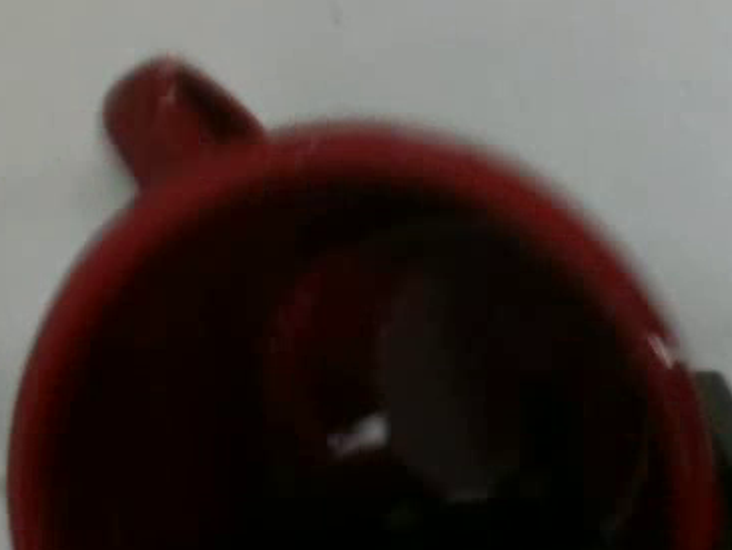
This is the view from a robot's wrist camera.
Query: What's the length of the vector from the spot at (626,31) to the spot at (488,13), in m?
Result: About 0.027 m
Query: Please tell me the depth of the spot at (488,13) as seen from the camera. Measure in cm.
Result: About 23.5 cm
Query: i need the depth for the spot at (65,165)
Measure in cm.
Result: About 25.5 cm
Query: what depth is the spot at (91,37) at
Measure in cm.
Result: About 25.3 cm
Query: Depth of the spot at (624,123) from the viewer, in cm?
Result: About 23.0 cm
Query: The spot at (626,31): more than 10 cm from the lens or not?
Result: Yes
